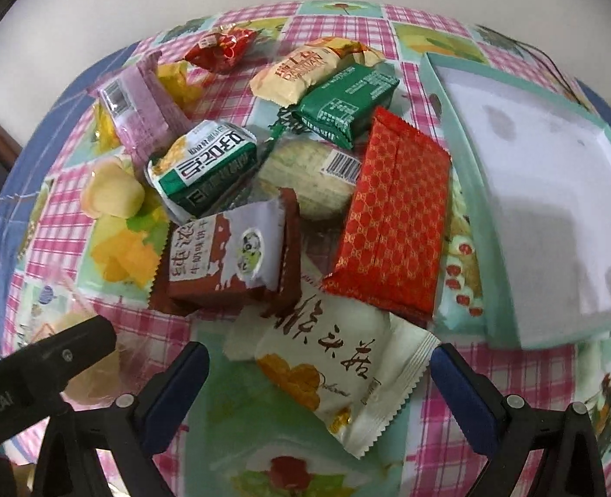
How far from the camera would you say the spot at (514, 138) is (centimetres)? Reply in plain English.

The spot at (514, 138) appears at a camera distance of 16.3 centimetres.

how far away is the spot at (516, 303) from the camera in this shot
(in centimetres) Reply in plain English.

In this image, the depth of the spot at (516, 303) is roughly 11.9 centimetres.

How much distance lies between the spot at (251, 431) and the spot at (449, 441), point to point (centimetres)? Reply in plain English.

The spot at (251, 431) and the spot at (449, 441) sit about 10.3 centimetres from each other.

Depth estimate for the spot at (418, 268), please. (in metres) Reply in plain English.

From the viewpoint of this photo, the spot at (418, 268) is 0.119 metres away.

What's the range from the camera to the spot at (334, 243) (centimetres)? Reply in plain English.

In camera coordinates, the spot at (334, 243) has a depth of 14.4 centimetres.

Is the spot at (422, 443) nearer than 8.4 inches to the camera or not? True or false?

True

